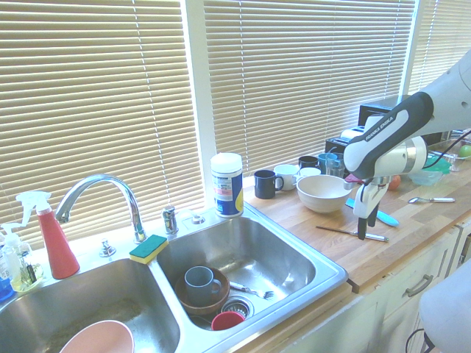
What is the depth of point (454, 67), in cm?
45.6
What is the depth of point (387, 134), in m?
0.55
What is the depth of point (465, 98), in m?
0.44
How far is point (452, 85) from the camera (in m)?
0.45
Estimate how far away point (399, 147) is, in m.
0.63
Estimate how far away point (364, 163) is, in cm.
61.8
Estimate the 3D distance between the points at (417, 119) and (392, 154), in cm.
14.7
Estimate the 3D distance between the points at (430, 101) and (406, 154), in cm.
17.8
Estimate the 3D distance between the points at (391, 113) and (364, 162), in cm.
11.8
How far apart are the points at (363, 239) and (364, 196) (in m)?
0.16
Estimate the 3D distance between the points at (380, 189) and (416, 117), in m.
0.36
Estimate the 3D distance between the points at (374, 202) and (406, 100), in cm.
34.8
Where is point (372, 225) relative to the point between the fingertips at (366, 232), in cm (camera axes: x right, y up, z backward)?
2.8, 1.6, -2.3
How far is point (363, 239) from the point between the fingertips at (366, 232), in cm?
4.9
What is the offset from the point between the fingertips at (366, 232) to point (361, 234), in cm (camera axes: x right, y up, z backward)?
-3.4, 0.0, 4.2
